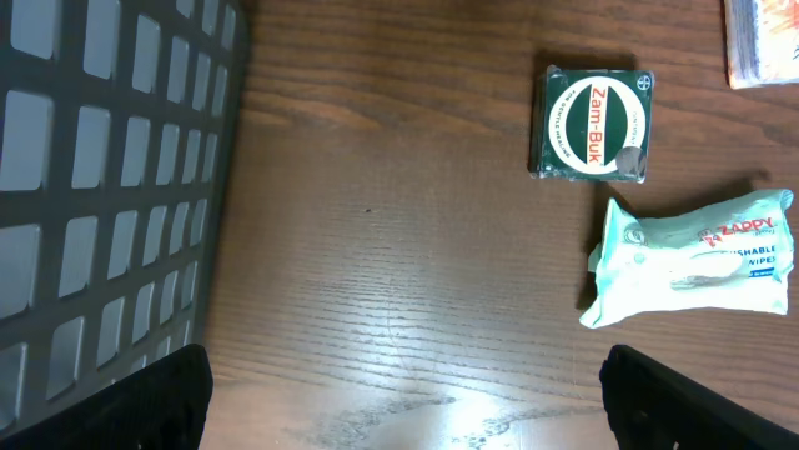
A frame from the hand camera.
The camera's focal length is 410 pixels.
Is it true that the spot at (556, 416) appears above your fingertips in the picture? No.
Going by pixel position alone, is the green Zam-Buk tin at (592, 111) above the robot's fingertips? Yes.
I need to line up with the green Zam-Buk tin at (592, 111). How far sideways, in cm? It comes to 11.0 cm right.
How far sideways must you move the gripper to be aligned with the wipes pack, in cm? Just about 17.1 cm right.
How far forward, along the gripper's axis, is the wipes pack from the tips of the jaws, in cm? About 12.3 cm, forward only.
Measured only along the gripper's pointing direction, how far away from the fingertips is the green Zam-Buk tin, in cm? About 16.6 cm, forward only.
